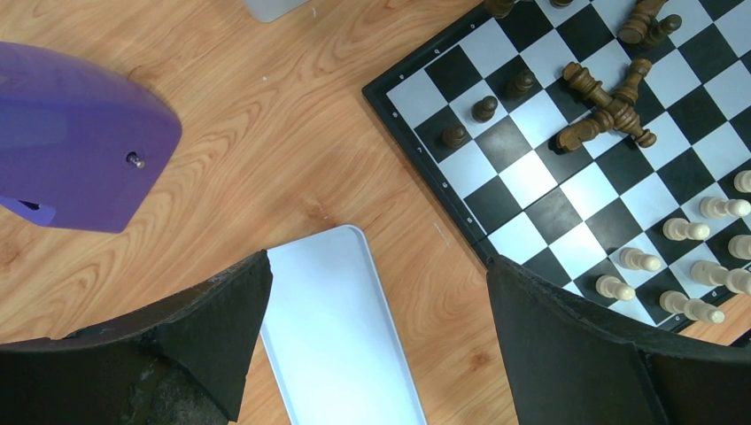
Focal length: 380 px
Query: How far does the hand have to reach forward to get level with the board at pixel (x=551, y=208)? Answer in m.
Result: 0.10
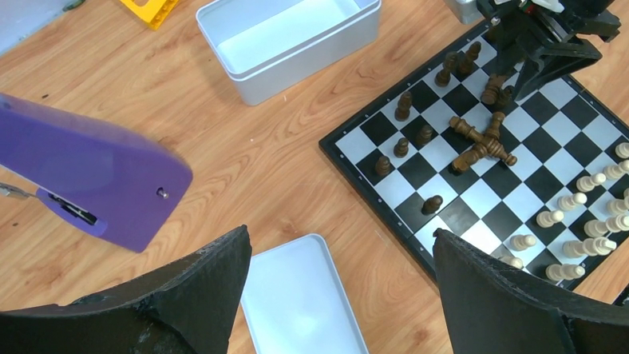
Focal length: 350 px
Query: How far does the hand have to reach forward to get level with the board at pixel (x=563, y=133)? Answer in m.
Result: 0.21
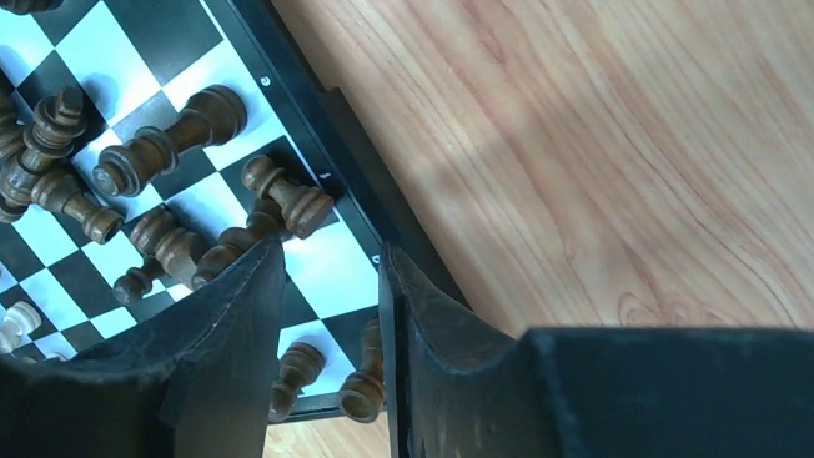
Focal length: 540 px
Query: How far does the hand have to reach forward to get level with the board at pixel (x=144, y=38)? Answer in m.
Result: 0.06
